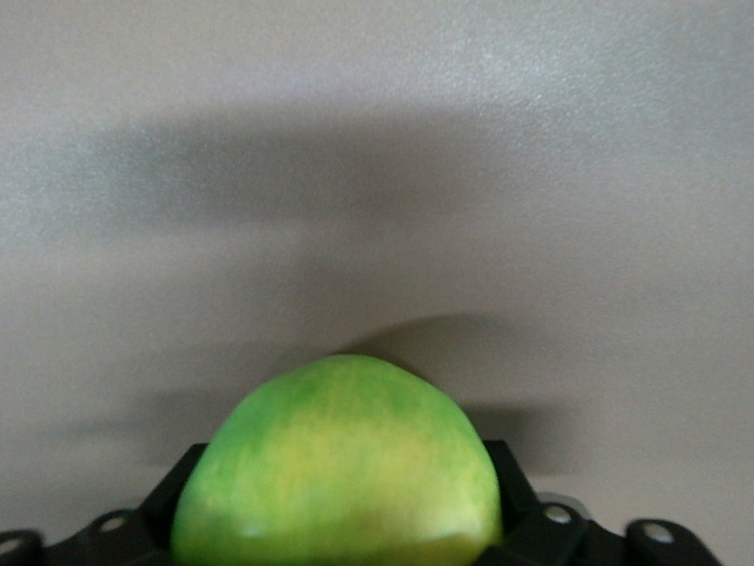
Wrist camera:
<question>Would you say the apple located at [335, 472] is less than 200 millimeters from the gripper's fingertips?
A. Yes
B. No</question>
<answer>A</answer>
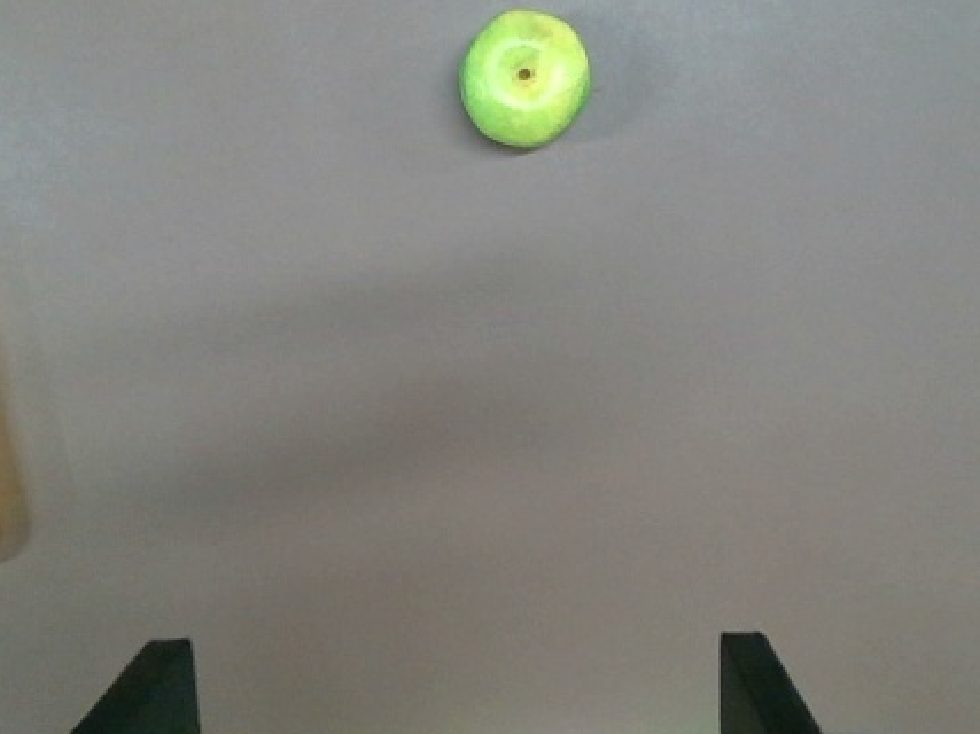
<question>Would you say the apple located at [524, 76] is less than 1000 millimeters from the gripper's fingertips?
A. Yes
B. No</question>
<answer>A</answer>
